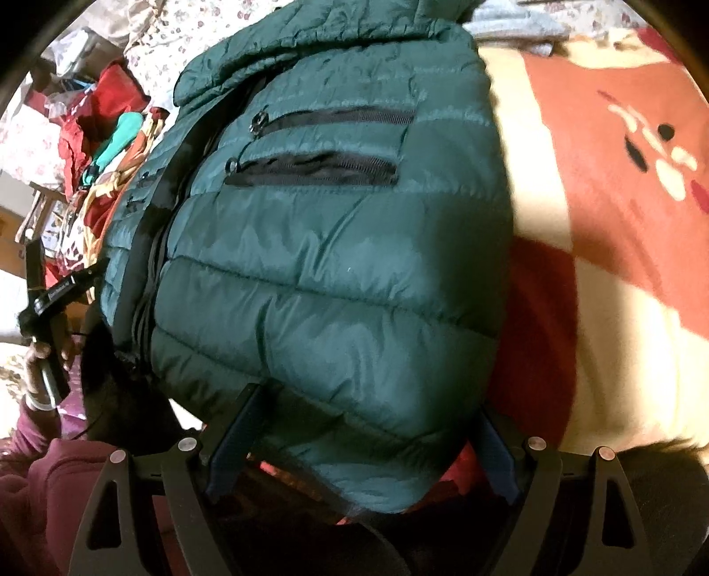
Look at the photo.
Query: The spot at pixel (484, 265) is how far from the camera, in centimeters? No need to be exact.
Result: 9 cm
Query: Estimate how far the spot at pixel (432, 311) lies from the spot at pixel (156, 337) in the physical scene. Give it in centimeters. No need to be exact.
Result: 17 cm
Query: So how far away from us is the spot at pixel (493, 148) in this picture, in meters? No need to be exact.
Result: 0.10 m
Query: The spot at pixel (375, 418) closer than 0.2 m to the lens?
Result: yes
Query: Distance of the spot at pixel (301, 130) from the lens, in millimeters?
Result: 131 mm
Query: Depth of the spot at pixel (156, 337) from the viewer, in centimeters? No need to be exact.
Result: 15 cm
